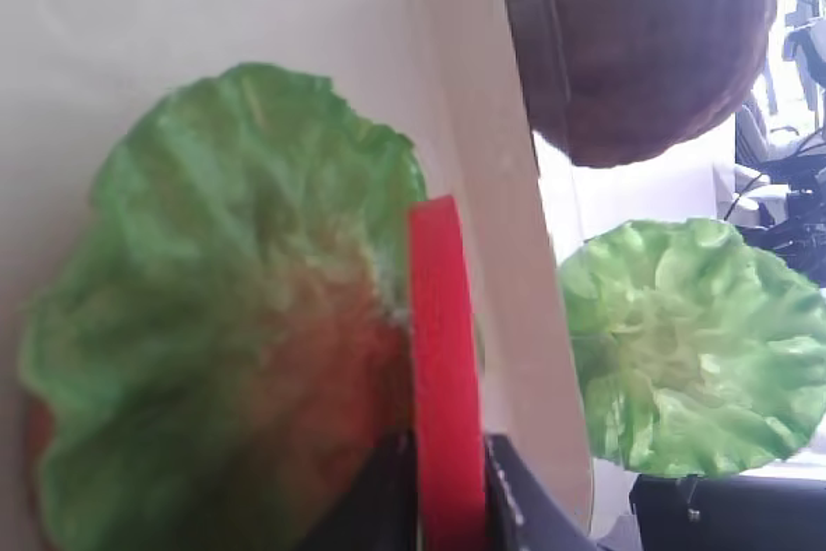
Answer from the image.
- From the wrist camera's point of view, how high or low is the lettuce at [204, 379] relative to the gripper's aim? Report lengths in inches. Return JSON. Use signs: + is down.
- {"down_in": -0.7}
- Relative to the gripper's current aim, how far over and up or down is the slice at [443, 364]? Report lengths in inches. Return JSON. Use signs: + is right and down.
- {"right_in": 0.0, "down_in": -1.2}
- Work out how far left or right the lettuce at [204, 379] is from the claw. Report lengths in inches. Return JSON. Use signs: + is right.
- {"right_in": -1.6}
